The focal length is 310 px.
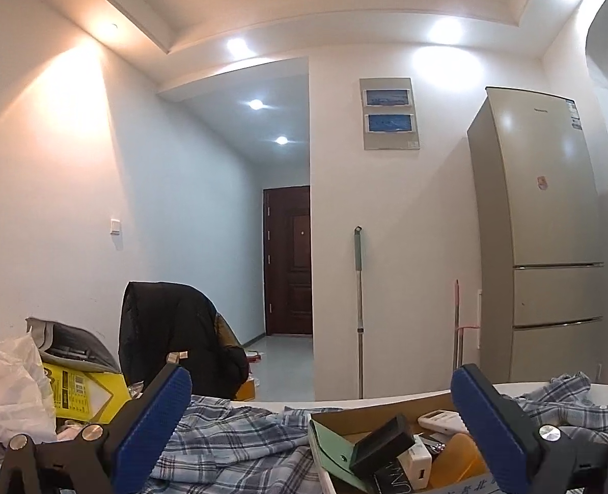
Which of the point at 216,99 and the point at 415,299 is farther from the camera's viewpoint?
the point at 216,99

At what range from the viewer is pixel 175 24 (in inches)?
65.44

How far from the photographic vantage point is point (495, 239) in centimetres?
126.7

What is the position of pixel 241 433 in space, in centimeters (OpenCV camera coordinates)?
(-8.6, 24.1, 35.2)

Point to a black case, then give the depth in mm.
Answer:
[381,445], 252 mm

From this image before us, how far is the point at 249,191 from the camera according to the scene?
414.9 centimetres

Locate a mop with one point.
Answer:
[360, 317]

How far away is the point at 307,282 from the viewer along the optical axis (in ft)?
14.318

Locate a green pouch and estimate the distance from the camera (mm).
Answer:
(330, 449), 267 mm

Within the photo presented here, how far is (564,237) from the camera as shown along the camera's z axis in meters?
0.982

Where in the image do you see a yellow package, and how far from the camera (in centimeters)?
(78,391), 37.4 centimeters

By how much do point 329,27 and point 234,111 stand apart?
1418 millimetres

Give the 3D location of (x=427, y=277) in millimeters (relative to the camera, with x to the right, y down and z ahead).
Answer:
(660, 155, 1573)

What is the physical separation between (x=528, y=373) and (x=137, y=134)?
9.032 ft

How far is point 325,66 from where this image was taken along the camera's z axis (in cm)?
182.4

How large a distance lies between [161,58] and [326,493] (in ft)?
8.194

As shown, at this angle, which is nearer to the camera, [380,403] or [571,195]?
[380,403]

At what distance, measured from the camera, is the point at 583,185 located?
965 mm

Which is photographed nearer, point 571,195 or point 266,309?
point 571,195

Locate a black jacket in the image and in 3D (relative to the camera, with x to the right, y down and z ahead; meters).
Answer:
(169, 332), at (-0.632, 0.386, 1.323)

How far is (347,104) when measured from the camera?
1769mm

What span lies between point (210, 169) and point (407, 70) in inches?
86.08

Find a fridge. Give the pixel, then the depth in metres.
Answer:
(535, 236), 1.023 metres
